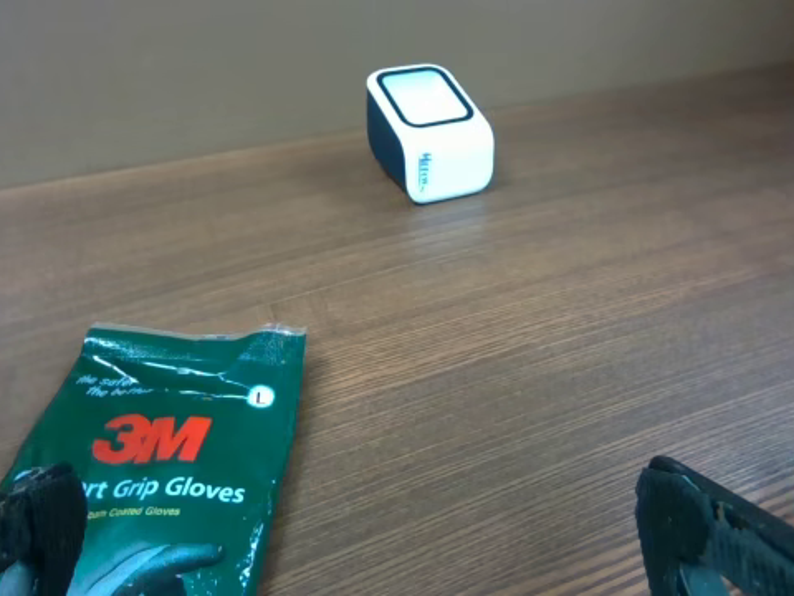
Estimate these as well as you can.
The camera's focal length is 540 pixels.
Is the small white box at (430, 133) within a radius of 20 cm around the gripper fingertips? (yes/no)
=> No
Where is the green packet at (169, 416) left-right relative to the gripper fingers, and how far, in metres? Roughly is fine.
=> 0.10 m to the left
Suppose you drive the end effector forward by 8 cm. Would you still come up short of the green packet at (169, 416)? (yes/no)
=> Yes
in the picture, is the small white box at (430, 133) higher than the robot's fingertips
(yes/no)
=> Yes
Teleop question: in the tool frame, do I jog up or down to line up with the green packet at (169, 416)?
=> Down
